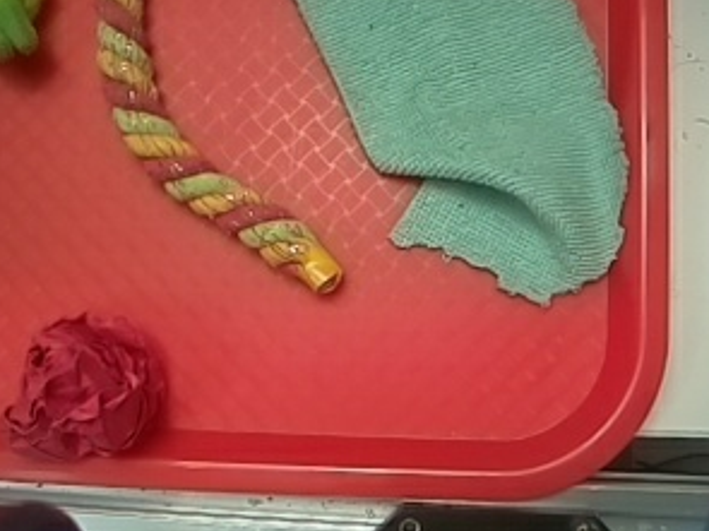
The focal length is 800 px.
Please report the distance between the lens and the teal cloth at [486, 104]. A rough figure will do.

Approximately 0.29 m.

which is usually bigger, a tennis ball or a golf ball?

a tennis ball is bigger than a golf ball.

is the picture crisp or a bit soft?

a bit soft and grainy

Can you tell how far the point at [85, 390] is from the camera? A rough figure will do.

Approximately 0.25 m.

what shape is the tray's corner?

it's rounded rather than sharp.

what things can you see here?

a red tray, a cloth, a twisted rope-like thing, a crumpled ball and a bit of something green

